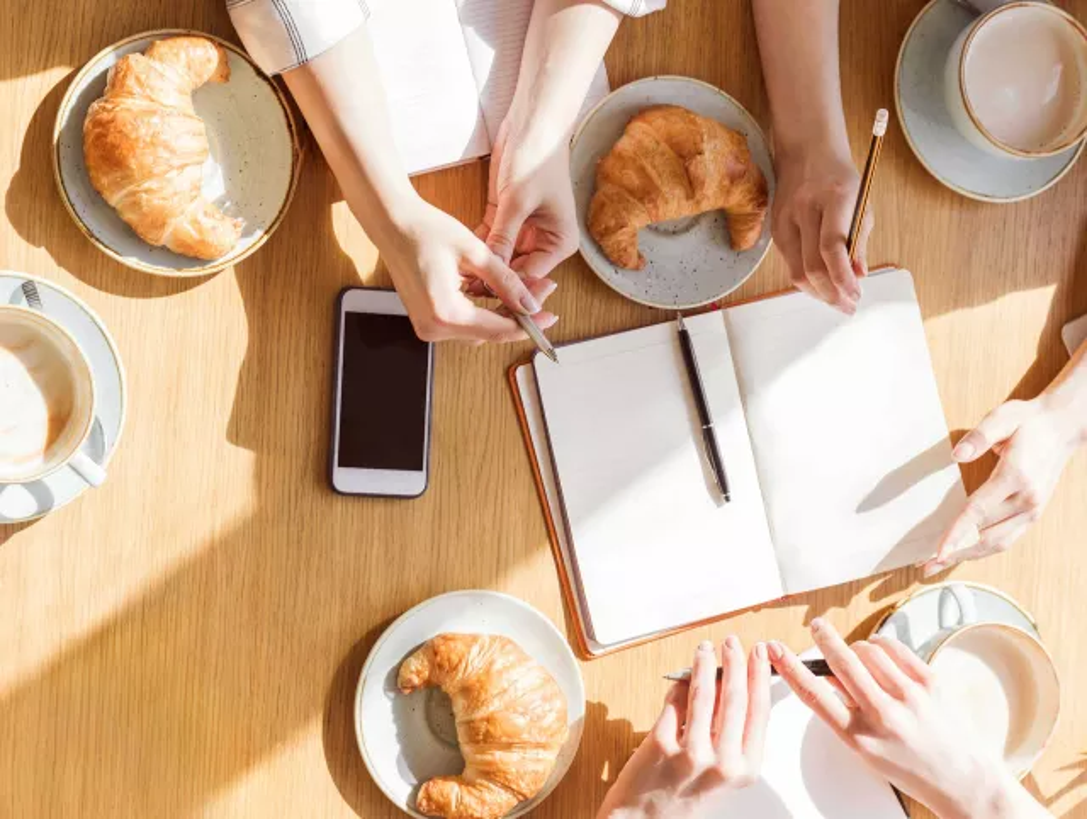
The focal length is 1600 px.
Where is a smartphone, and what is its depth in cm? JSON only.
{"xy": [379, 398], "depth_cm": 109.9}
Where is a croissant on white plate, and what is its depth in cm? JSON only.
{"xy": [160, 146], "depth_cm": 102.9}
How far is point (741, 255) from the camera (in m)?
1.125
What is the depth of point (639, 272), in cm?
112.0
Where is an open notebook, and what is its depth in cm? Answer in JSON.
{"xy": [778, 447], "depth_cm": 114.7}
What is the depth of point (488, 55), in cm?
110.8
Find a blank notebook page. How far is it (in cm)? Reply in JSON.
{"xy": [654, 483], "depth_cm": 113.2}
